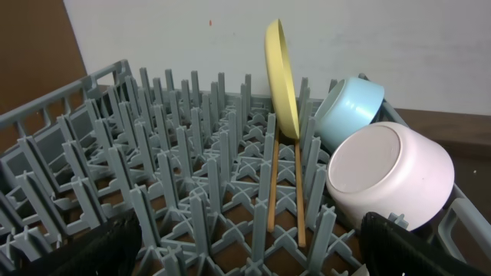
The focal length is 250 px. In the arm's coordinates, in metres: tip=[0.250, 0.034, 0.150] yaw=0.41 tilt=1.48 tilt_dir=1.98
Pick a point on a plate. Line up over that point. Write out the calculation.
Plate: pixel (281, 77)
Going straight down, the gripper lands: below the image
Gap right in the image: about 0.043 m
Gap up in the image: about 0.237 m
Image right, in the arm's axes = (cos(yaw), sin(yaw)) = (cos(0.41), sin(0.41)) = (0.917, 0.399)
Image up, in the arm's axes = (-sin(yaw), cos(yaw)) = (-0.399, 0.917)
Move = gap right * image right + gap up * image up = 0.043 * (0.917, 0.399) + 0.237 * (-0.399, 0.917) = (-0.055, 0.234) m
Target = tip + move = (0.250, 0.034) + (-0.055, 0.234) = (0.195, 0.268) m
Length of the move = sqrt((-0.055)^2 + 0.234^2) = 0.240 m
Lined up before moving (within 0.02 m)? 0.240 >= 0.02, so no
